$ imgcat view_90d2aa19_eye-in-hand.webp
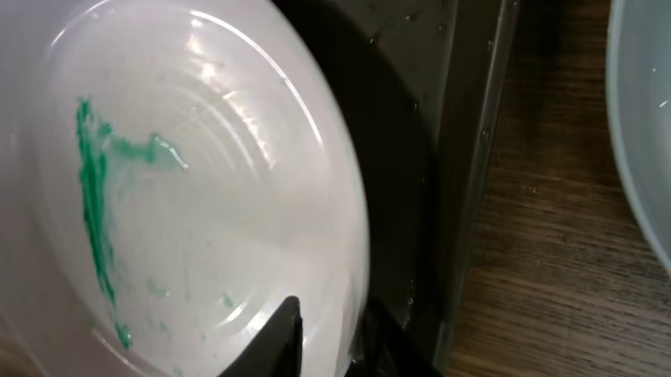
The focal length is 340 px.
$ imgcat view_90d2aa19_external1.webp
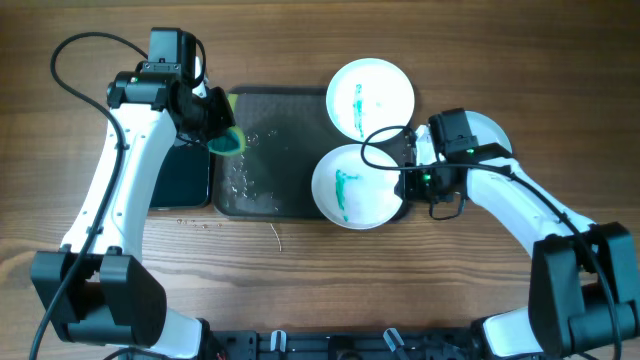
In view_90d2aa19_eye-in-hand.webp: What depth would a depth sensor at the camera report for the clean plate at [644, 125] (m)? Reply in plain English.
The clean plate at [644, 125] is at a depth of 0.081 m.
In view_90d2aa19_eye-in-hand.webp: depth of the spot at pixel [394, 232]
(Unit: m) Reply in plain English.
From the look of it, the spot at pixel [394, 232] is 0.115 m from the camera.
